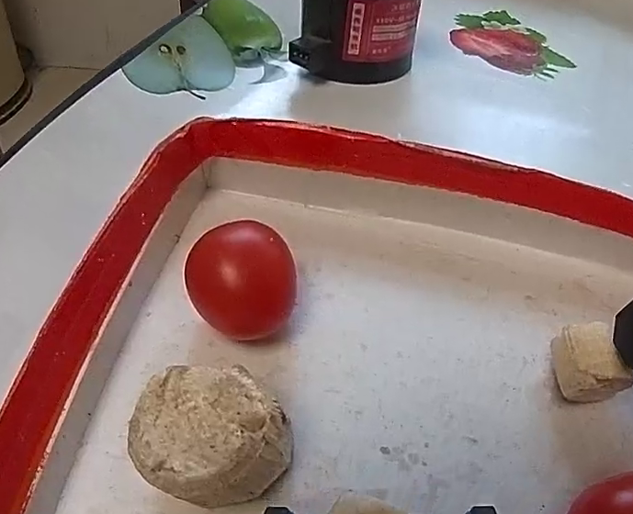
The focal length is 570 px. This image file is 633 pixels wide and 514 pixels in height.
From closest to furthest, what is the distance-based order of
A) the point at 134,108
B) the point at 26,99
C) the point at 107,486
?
the point at 107,486
the point at 134,108
the point at 26,99

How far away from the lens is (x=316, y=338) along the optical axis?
0.545ft

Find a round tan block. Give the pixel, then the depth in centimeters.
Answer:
[209,434], 11.7 centimeters

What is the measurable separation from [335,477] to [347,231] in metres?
0.088

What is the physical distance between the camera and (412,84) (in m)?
0.274

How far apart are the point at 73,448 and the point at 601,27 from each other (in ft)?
1.356

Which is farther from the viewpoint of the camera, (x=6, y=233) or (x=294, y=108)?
(x=294, y=108)

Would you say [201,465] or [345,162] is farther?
[345,162]

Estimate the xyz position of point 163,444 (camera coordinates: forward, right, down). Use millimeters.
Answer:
(116, -34, 40)

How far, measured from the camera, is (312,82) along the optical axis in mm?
272

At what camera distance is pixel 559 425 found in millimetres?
146

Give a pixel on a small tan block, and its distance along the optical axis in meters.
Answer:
[586, 363], 0.137 meters

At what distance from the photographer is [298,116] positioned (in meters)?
0.251

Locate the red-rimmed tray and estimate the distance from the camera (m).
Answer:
(425, 162), 0.185 m

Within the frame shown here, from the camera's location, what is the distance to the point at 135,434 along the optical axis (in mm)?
118

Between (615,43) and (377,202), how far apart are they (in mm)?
268

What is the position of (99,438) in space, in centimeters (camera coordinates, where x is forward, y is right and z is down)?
(14.4, -6.1, 4.7)

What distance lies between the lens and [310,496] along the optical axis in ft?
0.437

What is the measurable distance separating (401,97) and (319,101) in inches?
1.55

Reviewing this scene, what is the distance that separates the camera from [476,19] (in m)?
0.338
